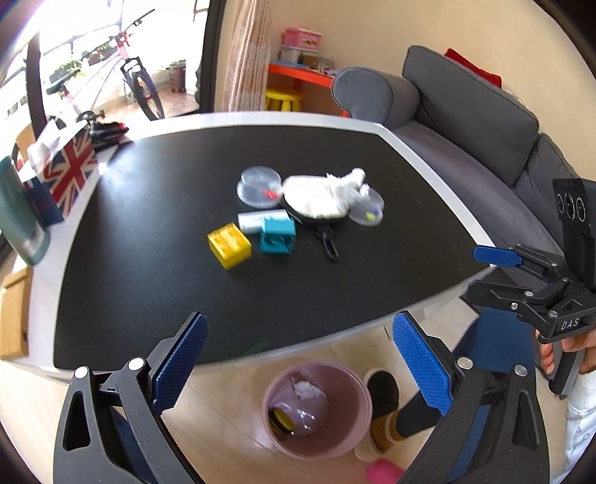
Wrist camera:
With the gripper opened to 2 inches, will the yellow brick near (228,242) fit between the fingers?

yep

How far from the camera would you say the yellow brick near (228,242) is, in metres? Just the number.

0.209

